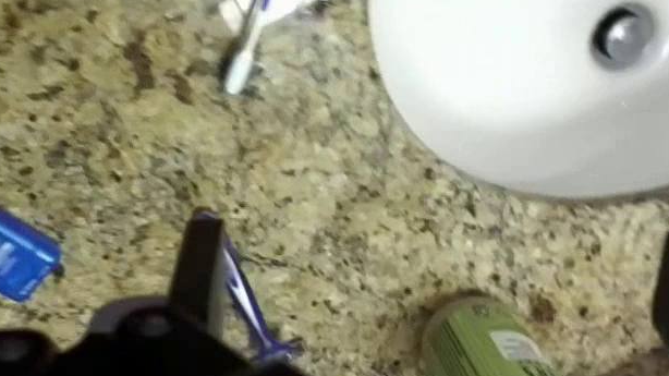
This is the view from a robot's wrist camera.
[request] What's the range from the camera to the small blue box?
[reply] 44.7 centimetres
[request] Camera distance of the spot at column 97, row 249?
[reply] 47.5 centimetres
[request] Depth reading at the soap bottle?
[reply] 48.3 centimetres
[request] how far apart the spot at column 102, row 216 and the spot at column 78, row 261
[reply] 3.4 centimetres
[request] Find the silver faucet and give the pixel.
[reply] not in frame
